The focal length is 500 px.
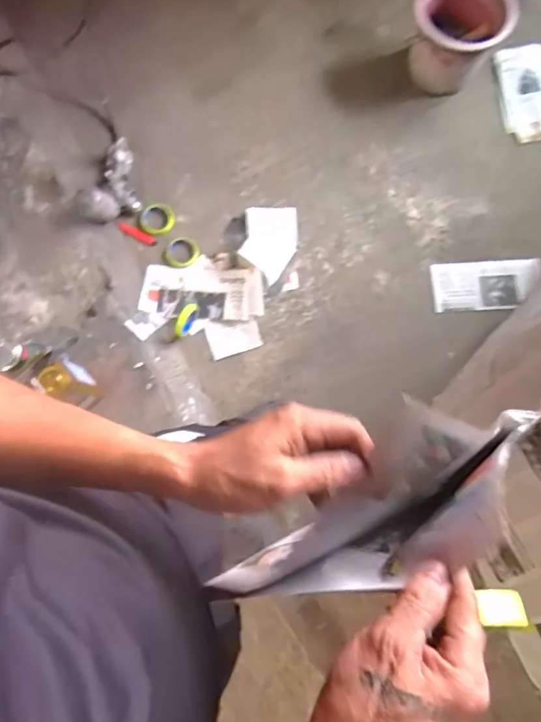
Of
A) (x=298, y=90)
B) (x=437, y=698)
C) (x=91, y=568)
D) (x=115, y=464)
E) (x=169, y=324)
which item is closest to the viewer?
(x=437, y=698)

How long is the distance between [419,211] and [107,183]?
0.90 m

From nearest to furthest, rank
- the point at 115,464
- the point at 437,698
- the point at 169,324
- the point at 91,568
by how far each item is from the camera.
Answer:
the point at 437,698 → the point at 91,568 → the point at 115,464 → the point at 169,324

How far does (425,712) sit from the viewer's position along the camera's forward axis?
0.857 feet

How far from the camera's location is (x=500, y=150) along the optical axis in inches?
61.93

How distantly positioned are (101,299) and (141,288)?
4.52 inches

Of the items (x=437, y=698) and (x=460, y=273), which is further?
(x=460, y=273)

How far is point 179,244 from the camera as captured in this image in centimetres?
145.0

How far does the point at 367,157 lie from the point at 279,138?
27.2 centimetres

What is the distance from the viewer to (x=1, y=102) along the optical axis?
1.52m

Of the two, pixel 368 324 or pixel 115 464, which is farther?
pixel 368 324

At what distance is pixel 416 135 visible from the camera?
155.3cm

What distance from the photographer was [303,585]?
0.37 m

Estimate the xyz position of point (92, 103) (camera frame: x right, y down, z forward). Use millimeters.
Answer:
(-538, -776, 1512)

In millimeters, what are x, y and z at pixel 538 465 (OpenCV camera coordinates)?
(364, 142, 678)

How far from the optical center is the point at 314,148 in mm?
1520

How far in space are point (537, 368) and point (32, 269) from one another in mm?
1240

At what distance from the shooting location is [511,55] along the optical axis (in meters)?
1.61

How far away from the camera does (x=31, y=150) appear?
1405 millimetres

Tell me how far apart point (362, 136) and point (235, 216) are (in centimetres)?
47.8

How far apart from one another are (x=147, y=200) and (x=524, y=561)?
130.4 centimetres

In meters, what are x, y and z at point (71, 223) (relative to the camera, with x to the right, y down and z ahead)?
(-0.578, -0.397, 1.451)

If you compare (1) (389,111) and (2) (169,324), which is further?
(1) (389,111)
